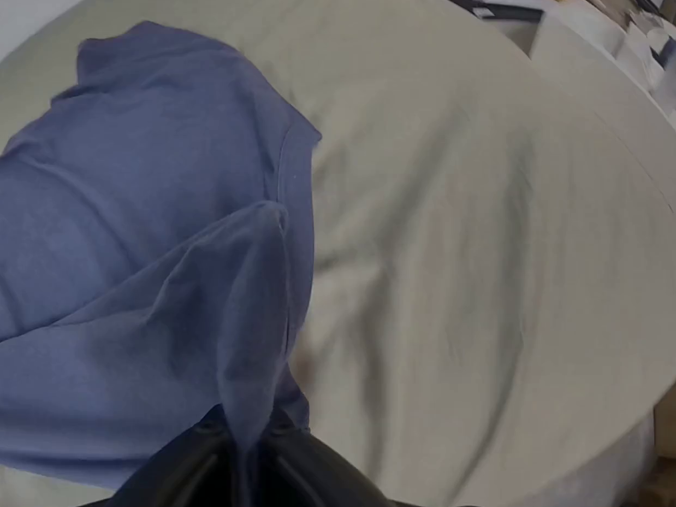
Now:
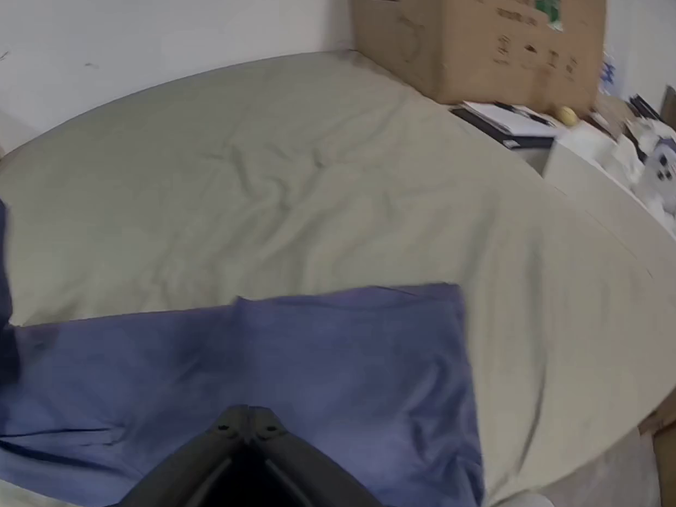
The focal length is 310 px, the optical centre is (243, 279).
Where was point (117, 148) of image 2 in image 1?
[17, 100]
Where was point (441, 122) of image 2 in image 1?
out of view
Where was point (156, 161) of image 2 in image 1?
[46, 107]
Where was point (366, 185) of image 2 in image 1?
[269, 83]
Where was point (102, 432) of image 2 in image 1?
[12, 448]
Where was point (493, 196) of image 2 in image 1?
[456, 80]
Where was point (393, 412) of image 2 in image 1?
hidden
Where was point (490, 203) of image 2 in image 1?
[451, 90]
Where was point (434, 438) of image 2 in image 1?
hidden
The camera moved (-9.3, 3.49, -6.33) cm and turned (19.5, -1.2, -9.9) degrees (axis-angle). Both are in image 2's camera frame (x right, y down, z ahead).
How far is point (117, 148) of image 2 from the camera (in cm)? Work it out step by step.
Same point in image 1: (17, 100)
Lens distortion: too large to triangulate
Depth ≈ 57.6 cm
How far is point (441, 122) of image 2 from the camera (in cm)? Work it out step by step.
Same point in image 1: out of view, so can't triangulate
Depth ≈ 40.4 cm
